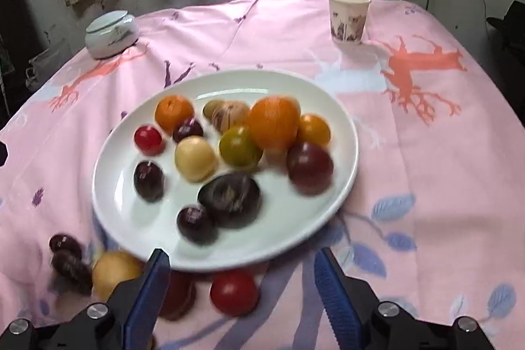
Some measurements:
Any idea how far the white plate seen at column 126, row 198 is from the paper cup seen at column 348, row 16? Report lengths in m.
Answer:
They're about 0.402m apart.
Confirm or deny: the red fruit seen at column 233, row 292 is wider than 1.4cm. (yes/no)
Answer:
yes
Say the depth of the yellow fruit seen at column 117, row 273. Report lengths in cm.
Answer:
Estimated at 19.0cm.
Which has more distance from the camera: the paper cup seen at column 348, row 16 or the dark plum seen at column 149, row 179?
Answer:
Farther: the paper cup
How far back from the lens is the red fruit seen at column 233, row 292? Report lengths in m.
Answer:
Roughly 0.174m.
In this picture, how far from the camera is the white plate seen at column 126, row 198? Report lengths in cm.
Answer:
The camera is 26.1cm from the white plate seen at column 126, row 198.
